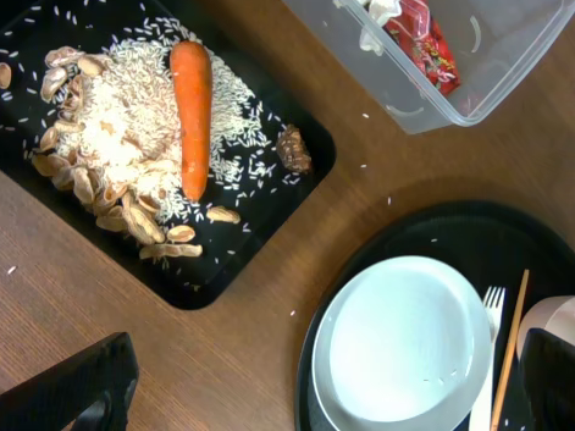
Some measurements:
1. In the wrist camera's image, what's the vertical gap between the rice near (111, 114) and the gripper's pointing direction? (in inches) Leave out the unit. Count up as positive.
0.2
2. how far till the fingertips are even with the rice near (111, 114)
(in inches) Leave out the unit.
9.6
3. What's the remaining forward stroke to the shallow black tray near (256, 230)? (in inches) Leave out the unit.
9.4
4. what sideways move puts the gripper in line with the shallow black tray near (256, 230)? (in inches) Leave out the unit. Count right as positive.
-2.7
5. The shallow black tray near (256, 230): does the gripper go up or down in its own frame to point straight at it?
down
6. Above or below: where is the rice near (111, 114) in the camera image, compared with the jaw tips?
above
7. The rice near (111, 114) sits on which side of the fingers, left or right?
left
